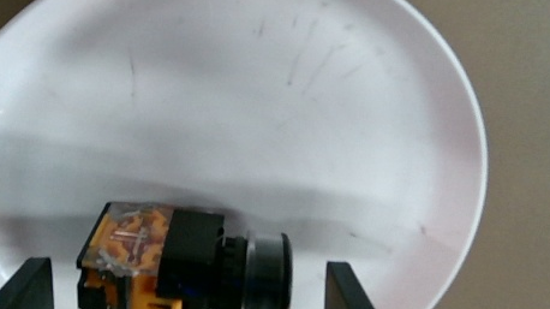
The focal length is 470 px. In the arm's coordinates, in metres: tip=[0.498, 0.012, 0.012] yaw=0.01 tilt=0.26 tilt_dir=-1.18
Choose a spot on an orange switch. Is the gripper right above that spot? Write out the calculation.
Orange switch: pixel (179, 271)
Where the gripper would land: (193, 272)
Gap right in the image: about -0.005 m
Gap up in the image: about 0.013 m
Image right, in the arm's axes = (cos(yaw), sin(yaw)) = (cos(0.01), sin(0.01)) = (1.000, 0.010)
Image up, in the arm's axes = (-sin(yaw), cos(yaw)) = (-0.010, 1.000)
Move = gap right * image right + gap up * image up = -0.005 * (1.000, 0.010) + 0.013 * (-0.010, 1.000) = (-0.005, 0.013) m
New position = tip + move = (0.498, 0.012) + (-0.005, 0.013) = (0.493, 0.025) m
Length of the move = sqrt((-0.005)^2 + 0.013^2) = 0.014 m
Lined up (within 0.02 m)? 0.014 < 0.02, so yes
